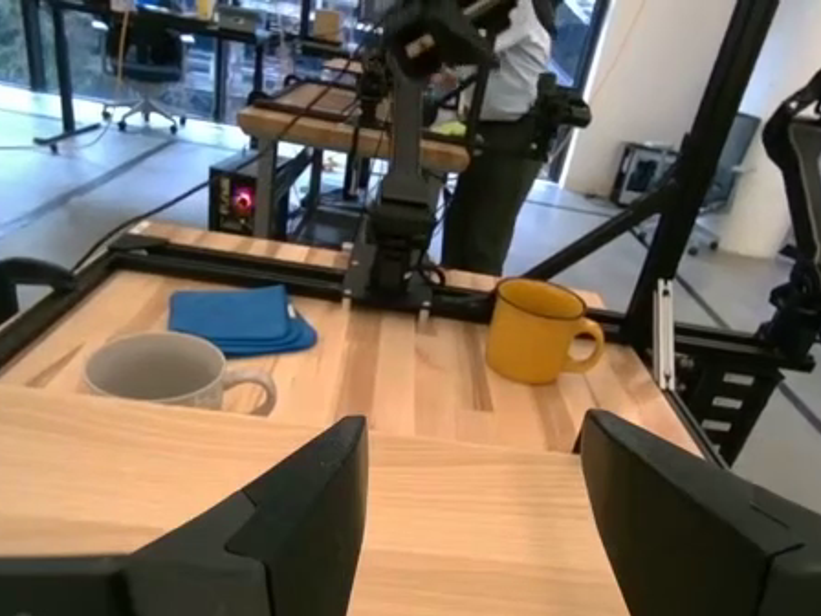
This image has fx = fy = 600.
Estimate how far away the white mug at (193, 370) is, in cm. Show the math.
Real size ~ 14.6 cm
Opposite edges: (92, 357), (274, 382)
Apparent size = sqrt((274 - 92)**2 + (382 - 357)**2) = 184 px
Depth = focal length * real size / apparent size = 600 * 14.6 / 184 = 47.6 cm
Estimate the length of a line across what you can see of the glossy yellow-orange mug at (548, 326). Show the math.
Real size ~ 13.0 cm
Opposite edges: (539, 383), (556, 284)
Apparent size = sqrt((556 - 539)**2 + (383 - 284)**2) = 100 px
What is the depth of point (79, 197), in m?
3.43
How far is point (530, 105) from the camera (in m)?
2.21
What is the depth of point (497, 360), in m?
0.74
